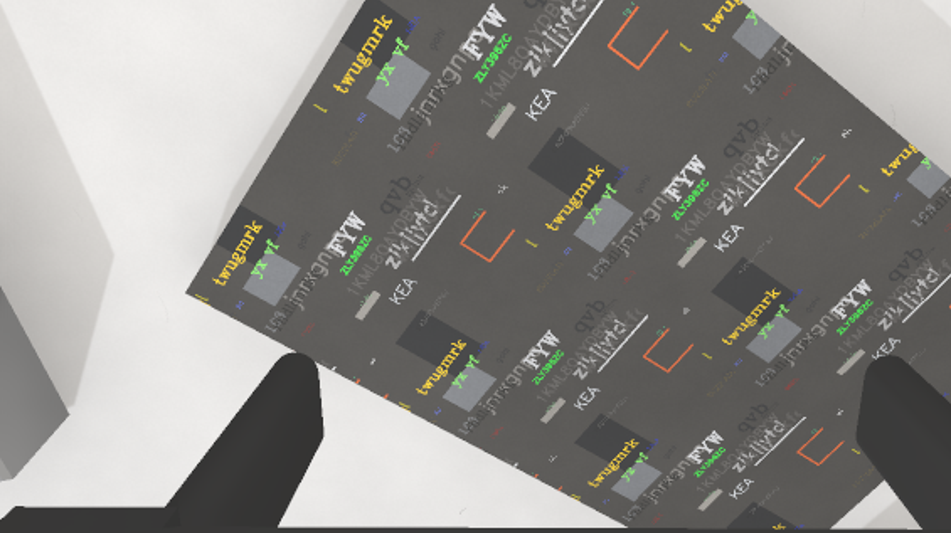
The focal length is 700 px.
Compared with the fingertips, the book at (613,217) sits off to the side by 0.5 in to the right.
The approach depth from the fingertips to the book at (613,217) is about 3.1 in.
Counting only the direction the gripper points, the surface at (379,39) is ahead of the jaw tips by 2.7 in.
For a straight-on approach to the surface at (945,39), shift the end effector 4.1 in to the right and 2.4 in up.
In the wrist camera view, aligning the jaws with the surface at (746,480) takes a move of 2.4 in to the right and 3.3 in down.
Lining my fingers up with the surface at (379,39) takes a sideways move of 1.9 in to the left.
